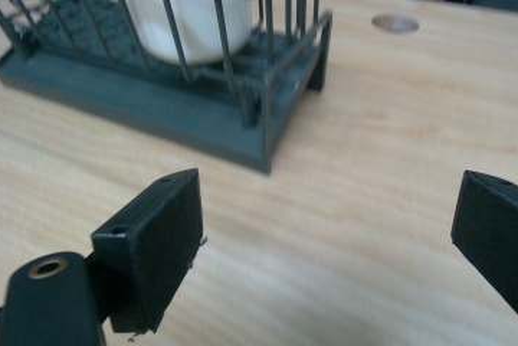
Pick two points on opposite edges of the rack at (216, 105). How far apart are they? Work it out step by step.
Physical span ≈ 22.7 cm
Edge pixels: (15, 86), (323, 86)
Apparent span = 323 - 15 = 308 px
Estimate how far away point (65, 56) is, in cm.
22.7
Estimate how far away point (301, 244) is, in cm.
15.4
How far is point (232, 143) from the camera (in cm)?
17.7
